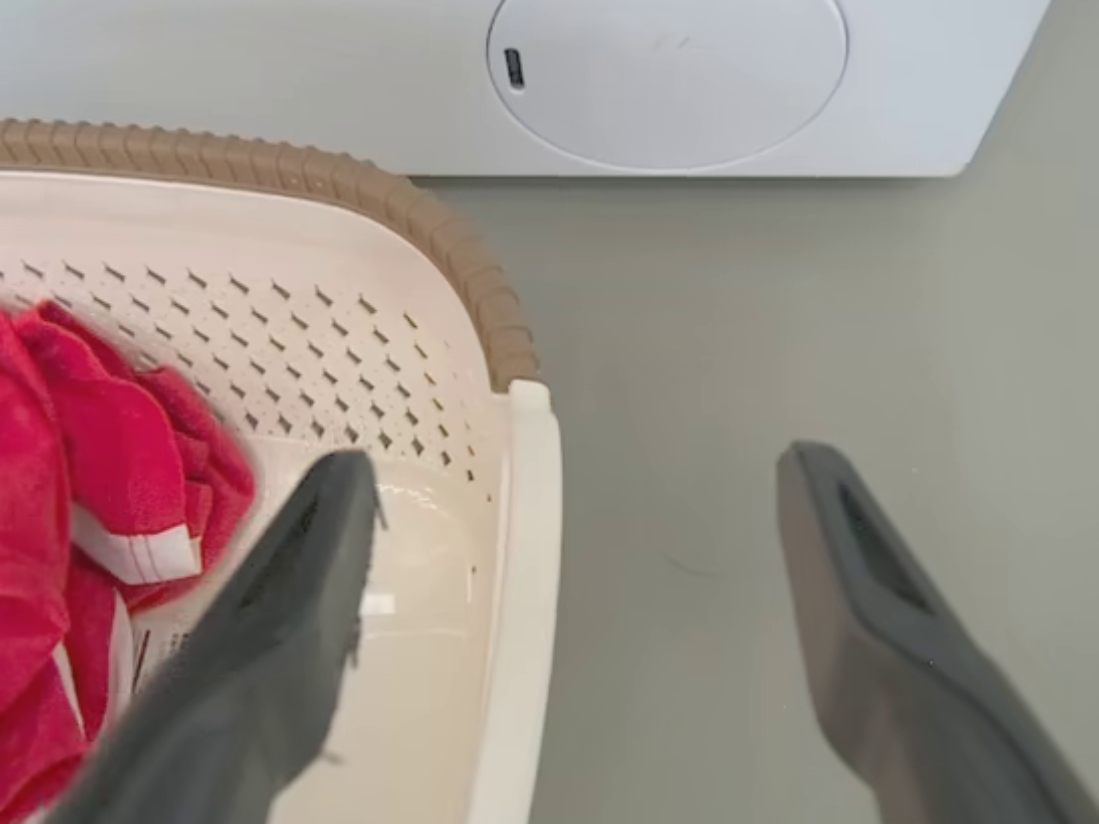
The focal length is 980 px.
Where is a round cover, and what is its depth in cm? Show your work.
Position in the image: (668, 51)
Edge pixels: (487, 50), (848, 50)
Apparent size = 848 - 487 = 361 px
Physical size: about 9.7 cm
Distance from the camera = focal length * physical size / apparent size = 980 * 9.7 / 361 = 26.3 cm
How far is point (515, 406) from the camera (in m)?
0.19
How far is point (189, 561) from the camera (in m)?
0.30
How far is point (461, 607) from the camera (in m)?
0.30
